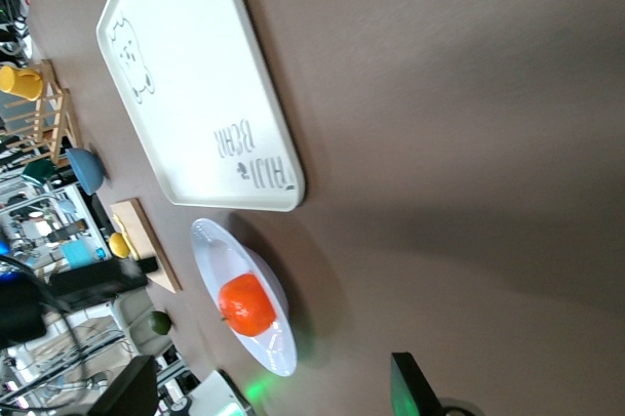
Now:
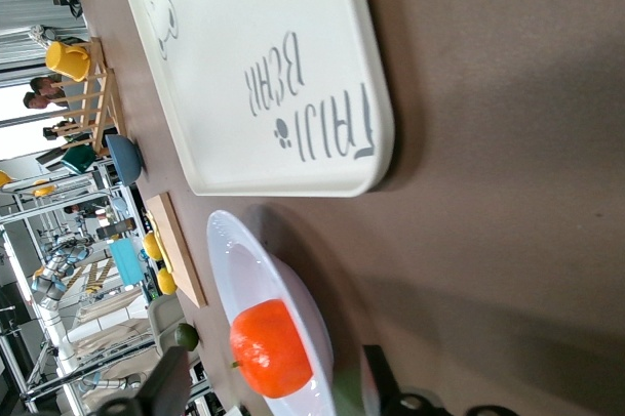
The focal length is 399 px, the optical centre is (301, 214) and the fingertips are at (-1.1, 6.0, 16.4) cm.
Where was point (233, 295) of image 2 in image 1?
[213, 276]
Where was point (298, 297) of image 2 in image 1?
[262, 270]
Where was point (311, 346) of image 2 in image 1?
[275, 299]
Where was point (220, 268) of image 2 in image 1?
[201, 258]
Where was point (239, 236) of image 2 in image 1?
[219, 235]
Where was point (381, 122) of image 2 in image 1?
[297, 176]
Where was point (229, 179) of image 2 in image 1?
[205, 196]
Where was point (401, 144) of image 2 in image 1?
[308, 187]
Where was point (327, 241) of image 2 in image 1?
[277, 235]
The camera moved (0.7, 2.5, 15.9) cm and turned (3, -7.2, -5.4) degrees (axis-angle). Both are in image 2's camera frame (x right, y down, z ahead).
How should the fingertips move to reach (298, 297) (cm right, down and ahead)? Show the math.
Match in image 1: (262, 270)
Lens distortion: small
With the camera's turn undone = (262, 270) rotated by (-3, 7.2, 5.4) degrees = (306, 290)
Shift in x = 306 - 298 = 8 px, too small to triangulate
Depth ~ 25.8 cm
Right of the camera = (x - centre x) * depth / focal length = (298 - 301) * 25.8 / 399 = -0.2 cm
Down from the camera = (y - centre y) * depth / focal length = (297 - 214) * 25.8 / 399 = 5.4 cm
Offset = (right, down, depth) - fingertips = (-0.2, 5.4, 25.8) - (-1.1, 6.0, 16.4) = (0.9, -0.6, 9.4) cm
Between the fingers? no
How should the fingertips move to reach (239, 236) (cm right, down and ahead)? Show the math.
Match in image 1: (219, 235)
Lens distortion: small
With the camera's turn undone = (219, 235) rotated by (-3, 7.2, 5.4) degrees = (267, 250)
Shift in x = 267 - 239 = 28 px
Pixels from centre = 267 - 301 = -34 px
Depth = (focal length * move right - pixels from centre * move ahead) / shift = (399 * 0.7 - (-34) * 15.9) / 28 = (279.3 - (-540.6)) / 28 = 819.9 / 28 = 29.3 cm
Right of the camera = (x - centre x) * depth / focal length = (239 - 301) * 29.3 / 399 = -4.6 cm
Down from the camera = (y - centre y) * depth / focal length = (236 - 214) * 29.3 / 399 = 1.6 cm
Offset = (right, down, depth) - fingertips = (-4.6, 1.6, 29.3) - (-1.1, 6.0, 16.4) = (-3.5, -4.4, 12.9) cm
Between the fingers? no
